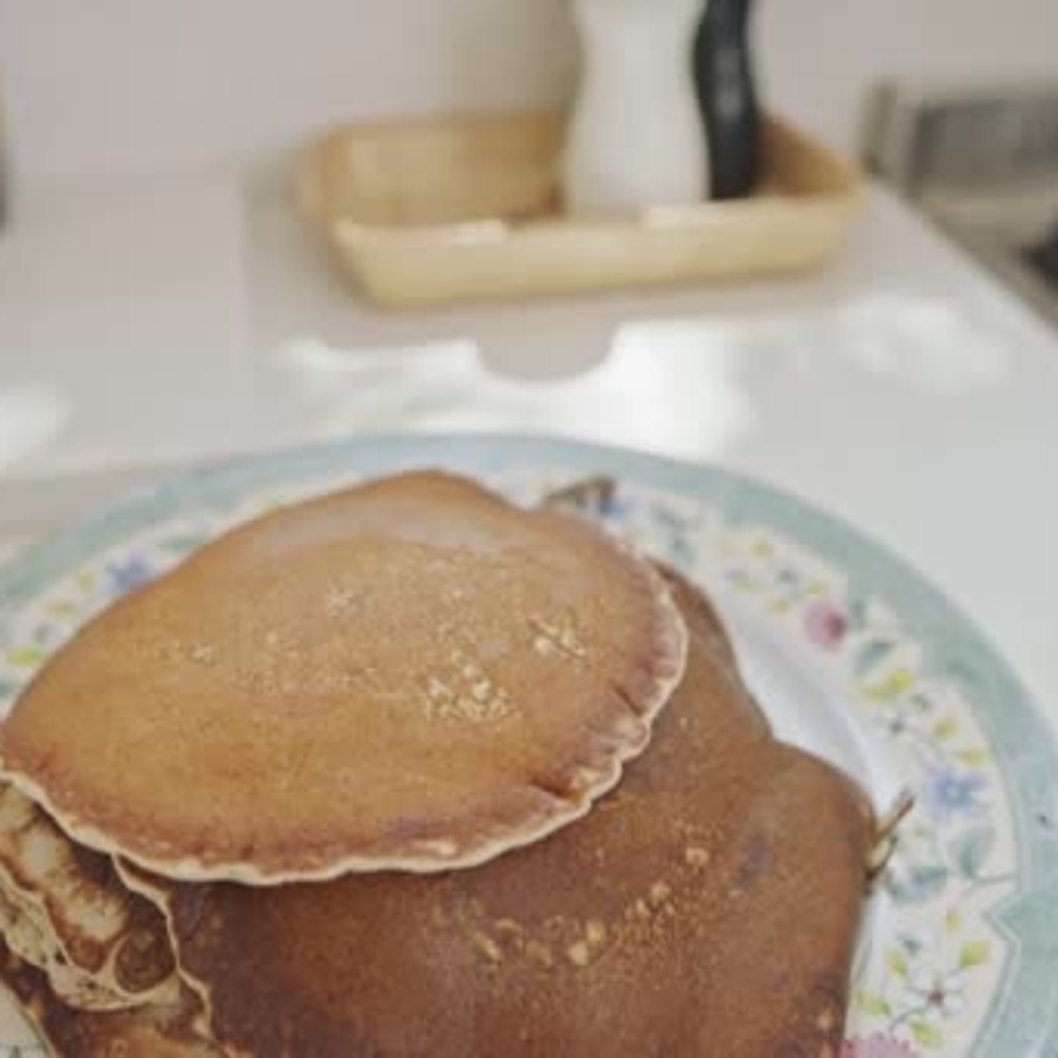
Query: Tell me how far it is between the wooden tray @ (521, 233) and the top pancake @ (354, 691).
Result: Around 9.4 in.
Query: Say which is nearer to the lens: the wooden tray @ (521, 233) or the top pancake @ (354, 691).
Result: It's the top pancake.
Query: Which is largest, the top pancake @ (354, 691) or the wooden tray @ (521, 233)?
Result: The wooden tray, in real size.
